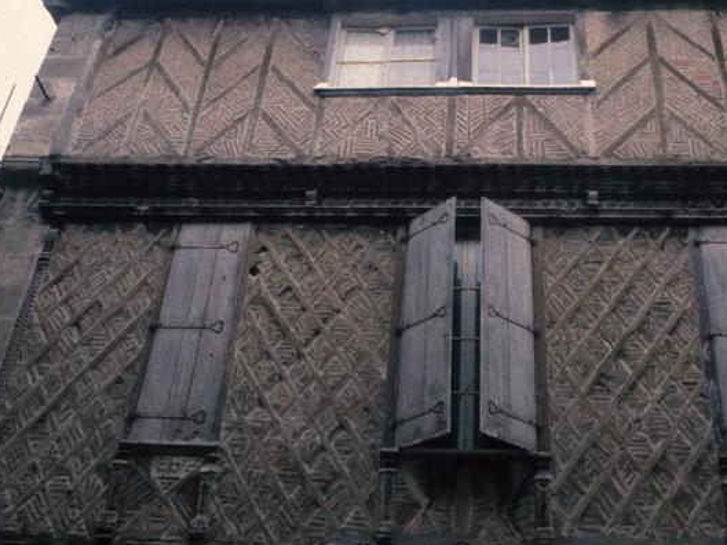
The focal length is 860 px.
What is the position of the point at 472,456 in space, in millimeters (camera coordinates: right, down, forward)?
(849, 1426, 6574)

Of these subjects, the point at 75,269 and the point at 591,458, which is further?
the point at 75,269

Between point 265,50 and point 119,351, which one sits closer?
point 119,351

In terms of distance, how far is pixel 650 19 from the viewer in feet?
30.4

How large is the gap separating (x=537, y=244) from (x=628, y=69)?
243 cm

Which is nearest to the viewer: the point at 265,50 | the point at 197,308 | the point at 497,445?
the point at 497,445

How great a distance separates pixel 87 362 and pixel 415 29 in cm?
507

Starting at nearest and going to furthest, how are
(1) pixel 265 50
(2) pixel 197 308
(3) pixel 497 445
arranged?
(3) pixel 497 445 → (2) pixel 197 308 → (1) pixel 265 50

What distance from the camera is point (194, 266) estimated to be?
8037 millimetres

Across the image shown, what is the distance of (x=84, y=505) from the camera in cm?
687

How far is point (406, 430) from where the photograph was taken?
665cm

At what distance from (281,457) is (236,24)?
208 inches

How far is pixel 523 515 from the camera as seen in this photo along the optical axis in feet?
21.1

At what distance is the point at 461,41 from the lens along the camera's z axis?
368 inches

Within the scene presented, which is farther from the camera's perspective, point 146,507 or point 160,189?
point 160,189

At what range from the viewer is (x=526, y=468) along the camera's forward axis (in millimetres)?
6606

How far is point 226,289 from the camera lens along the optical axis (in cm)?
784

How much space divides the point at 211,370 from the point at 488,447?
8.03 feet

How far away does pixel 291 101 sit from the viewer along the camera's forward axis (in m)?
9.06

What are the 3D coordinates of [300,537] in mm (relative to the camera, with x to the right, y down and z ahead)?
(-477, 2024, 6539)

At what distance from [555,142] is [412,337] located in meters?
2.65

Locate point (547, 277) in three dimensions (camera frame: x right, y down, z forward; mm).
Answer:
(1647, 43, 7594)

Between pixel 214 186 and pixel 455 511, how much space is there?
3.94 metres
